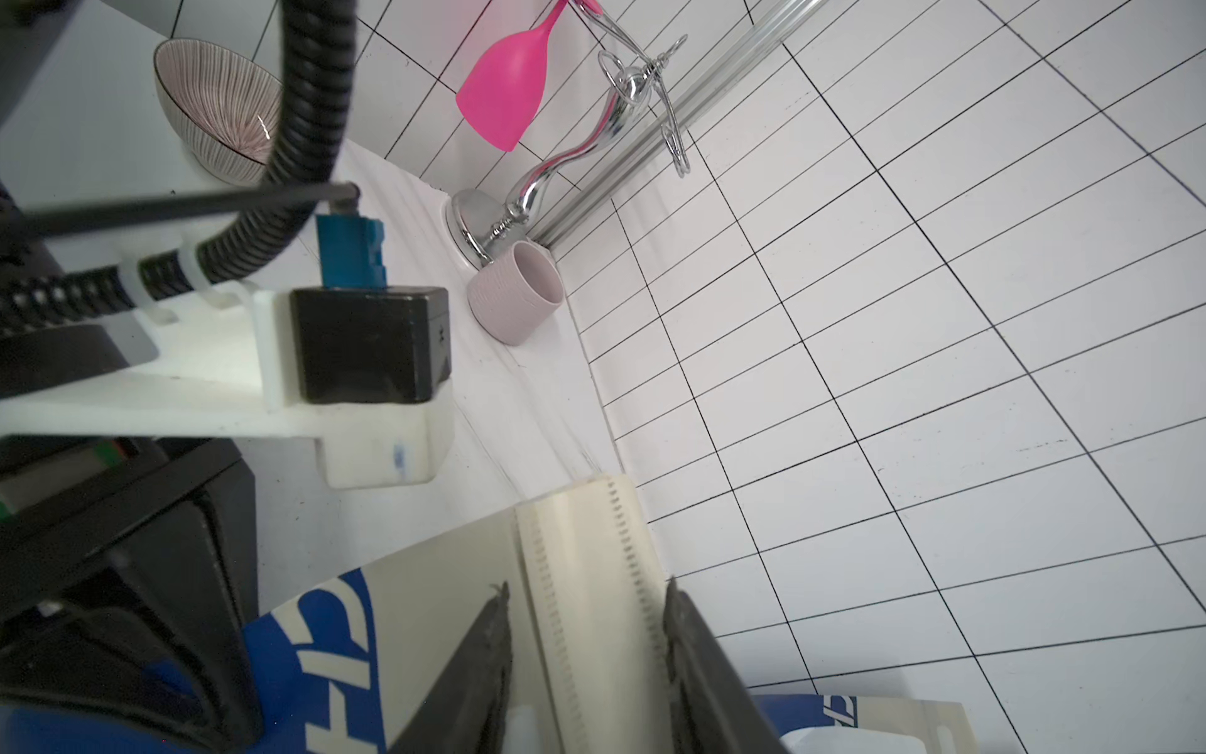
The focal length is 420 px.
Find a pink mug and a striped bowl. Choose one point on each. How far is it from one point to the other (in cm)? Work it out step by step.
Pink mug: pixel (517, 291), depth ≈ 49.9 cm
Striped bowl: pixel (220, 95), depth ≈ 36.1 cm
Difference in the image plane ≈ 26.7 cm
Depth difference = 49.9 - 36.1 = 13.8 cm
Distance = √(difference in the image plane² + depth difference²) = √(26.7² + 13.8²) = 30.1 cm
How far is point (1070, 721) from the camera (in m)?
0.371
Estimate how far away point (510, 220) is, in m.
0.595
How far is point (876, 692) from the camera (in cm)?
45.3
